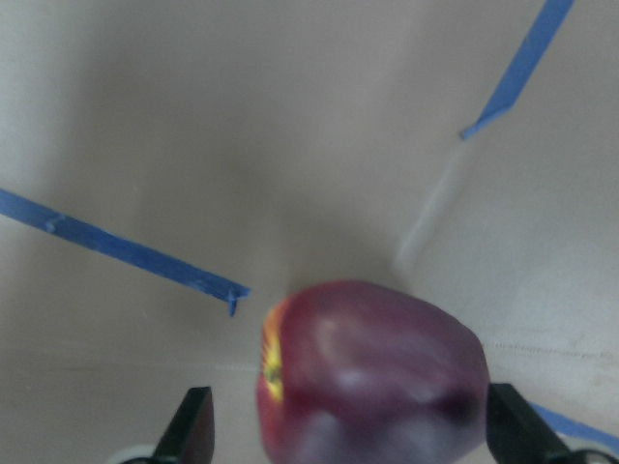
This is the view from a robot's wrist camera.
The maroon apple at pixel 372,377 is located 0.6 inches from the end effector's fingertips.
